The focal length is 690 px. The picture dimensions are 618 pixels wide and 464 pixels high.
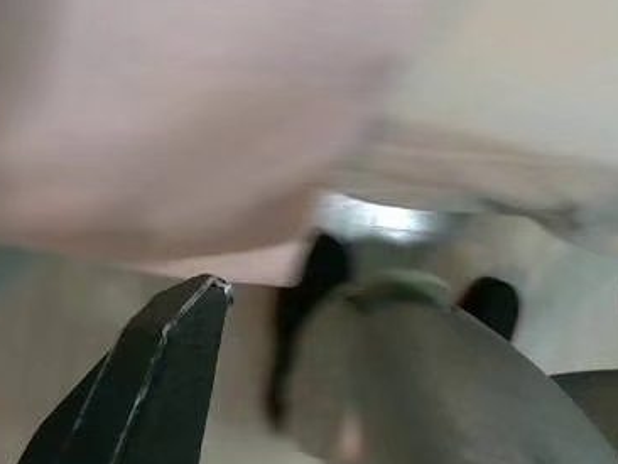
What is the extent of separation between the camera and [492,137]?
0.23 metres

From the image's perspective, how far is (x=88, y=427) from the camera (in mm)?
77

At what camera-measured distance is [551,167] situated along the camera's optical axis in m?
0.24

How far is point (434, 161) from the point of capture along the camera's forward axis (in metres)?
0.24

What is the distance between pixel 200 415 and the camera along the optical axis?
0.329ft

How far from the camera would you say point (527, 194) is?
10.31 inches

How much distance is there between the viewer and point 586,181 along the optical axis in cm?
24.7

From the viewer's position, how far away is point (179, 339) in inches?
3.60

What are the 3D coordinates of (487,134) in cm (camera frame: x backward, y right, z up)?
(-22.7, 6.0, 3.3)

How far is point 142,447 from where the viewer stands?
0.08 m
